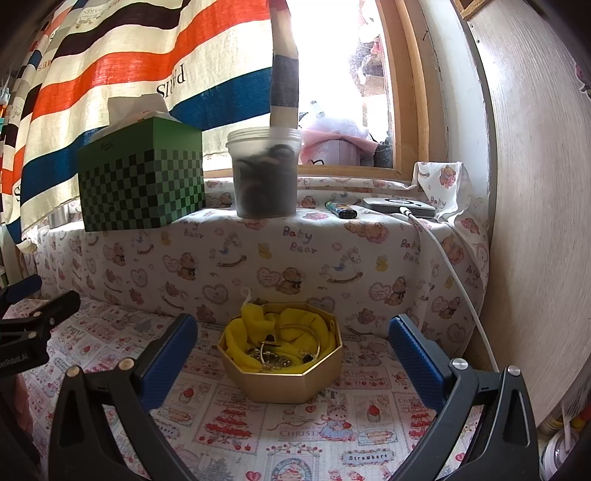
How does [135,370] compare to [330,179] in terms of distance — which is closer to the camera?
[135,370]

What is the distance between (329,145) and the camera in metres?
0.39

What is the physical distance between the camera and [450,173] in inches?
9.66

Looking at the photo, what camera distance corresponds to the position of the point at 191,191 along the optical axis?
0.30m

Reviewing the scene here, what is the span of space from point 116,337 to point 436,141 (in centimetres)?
57.1

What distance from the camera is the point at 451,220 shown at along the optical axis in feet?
0.73

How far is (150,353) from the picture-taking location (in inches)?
2.47

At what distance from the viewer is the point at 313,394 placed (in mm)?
172

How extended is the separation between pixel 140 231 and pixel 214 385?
215 mm

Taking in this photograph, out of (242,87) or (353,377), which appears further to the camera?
(242,87)

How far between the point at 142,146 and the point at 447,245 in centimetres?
37.0

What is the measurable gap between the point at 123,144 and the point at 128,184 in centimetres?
5.1

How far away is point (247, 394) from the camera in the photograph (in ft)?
0.56

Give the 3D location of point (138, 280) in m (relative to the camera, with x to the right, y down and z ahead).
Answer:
(-0.233, 0.046, 0.280)

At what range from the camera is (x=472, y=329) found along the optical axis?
21.7 centimetres

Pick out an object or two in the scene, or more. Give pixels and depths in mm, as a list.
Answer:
- frosted jar (266, 174): 242 mm
- gold box (281, 385): 159 mm

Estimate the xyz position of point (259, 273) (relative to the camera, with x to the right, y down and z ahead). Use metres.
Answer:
(-0.040, 0.027, 0.260)

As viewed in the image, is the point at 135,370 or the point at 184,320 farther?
the point at 184,320
